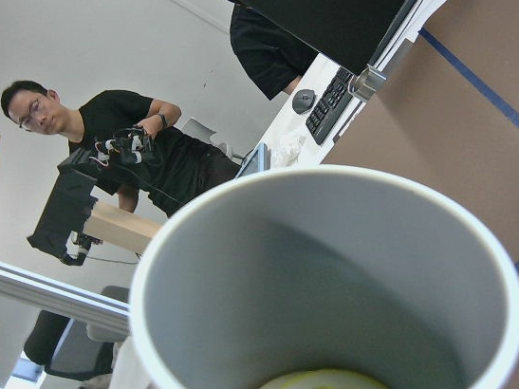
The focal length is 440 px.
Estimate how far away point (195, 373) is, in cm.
11.6
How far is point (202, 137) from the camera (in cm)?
213.5
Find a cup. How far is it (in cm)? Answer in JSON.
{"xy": [289, 270], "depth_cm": 13.9}
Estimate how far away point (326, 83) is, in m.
1.199
